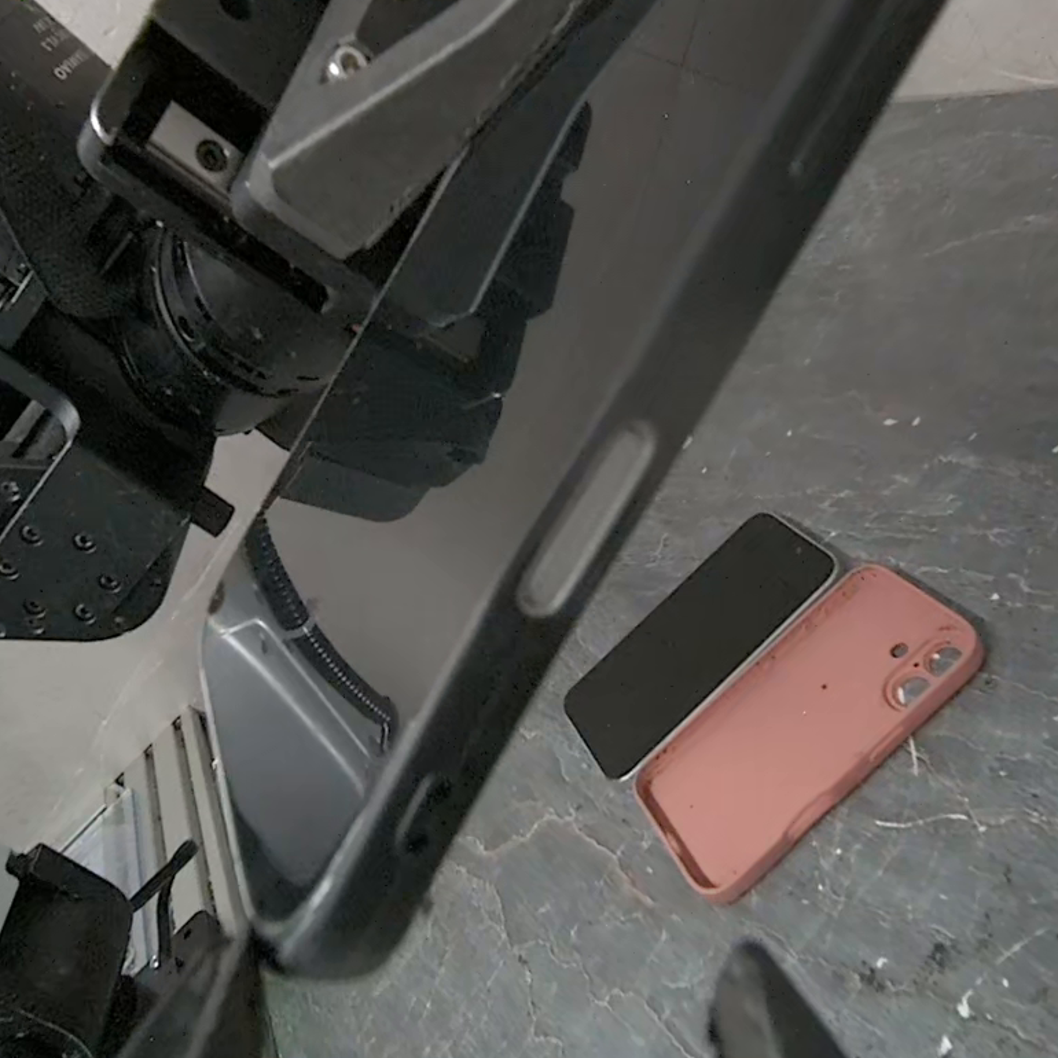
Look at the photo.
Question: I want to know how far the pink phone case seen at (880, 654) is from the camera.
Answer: 39.7 centimetres or so.

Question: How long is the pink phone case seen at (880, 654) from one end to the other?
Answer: I'd say 15.3 centimetres.

